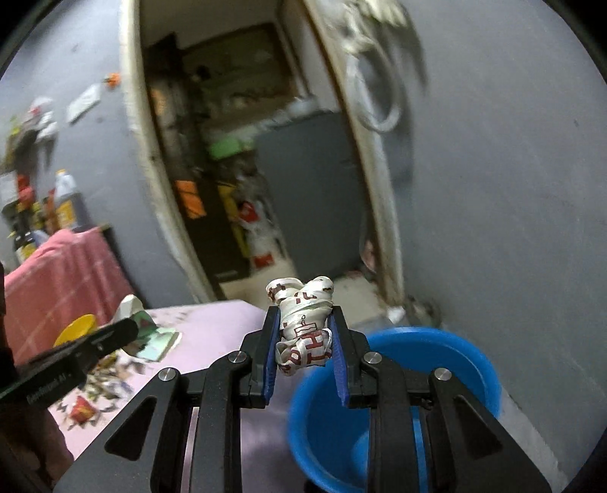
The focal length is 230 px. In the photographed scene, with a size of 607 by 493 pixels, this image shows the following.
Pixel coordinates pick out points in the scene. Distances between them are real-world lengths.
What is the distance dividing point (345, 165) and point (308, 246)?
17.18 inches

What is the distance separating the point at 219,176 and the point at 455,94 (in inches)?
63.35

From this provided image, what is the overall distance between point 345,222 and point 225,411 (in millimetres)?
1137

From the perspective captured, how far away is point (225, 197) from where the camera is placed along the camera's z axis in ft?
4.990

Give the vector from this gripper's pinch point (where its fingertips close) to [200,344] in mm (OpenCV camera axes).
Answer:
(-134, 86, 144)

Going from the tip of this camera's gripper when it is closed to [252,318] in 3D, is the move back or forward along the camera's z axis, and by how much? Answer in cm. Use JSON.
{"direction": "forward", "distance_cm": 22.0}

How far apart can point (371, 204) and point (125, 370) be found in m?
0.842

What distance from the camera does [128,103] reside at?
1.609ft

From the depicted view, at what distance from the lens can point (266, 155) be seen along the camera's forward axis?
96.7cm

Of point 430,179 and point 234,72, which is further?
point 234,72

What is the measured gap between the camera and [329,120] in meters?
0.970

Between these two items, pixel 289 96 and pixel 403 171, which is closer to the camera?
pixel 403 171

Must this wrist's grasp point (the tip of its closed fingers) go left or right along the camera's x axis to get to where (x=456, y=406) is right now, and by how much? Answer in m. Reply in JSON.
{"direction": "right", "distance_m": 0.047}

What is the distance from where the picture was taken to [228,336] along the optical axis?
0.957 ft

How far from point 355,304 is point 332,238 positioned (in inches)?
13.55

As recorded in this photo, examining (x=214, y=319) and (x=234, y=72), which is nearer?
(x=214, y=319)

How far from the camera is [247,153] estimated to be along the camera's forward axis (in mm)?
1668

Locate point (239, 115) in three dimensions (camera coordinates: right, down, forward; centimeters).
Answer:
(-51.4, -114.0, 165.7)

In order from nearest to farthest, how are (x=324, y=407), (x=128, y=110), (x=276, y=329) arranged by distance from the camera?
(x=276, y=329) < (x=324, y=407) < (x=128, y=110)

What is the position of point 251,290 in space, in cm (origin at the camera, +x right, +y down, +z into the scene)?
(-32.0, 23.9, 145.9)

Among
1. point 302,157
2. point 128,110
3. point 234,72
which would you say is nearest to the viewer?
point 128,110

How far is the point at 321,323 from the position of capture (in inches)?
3.99

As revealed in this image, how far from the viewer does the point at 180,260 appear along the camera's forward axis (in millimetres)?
714

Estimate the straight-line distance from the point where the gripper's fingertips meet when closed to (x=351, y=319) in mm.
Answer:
908

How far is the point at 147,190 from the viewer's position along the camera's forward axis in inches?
24.17

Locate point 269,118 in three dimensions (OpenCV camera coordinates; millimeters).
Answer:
(-265, -1121, 1702)

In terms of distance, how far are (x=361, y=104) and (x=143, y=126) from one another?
2.322 ft
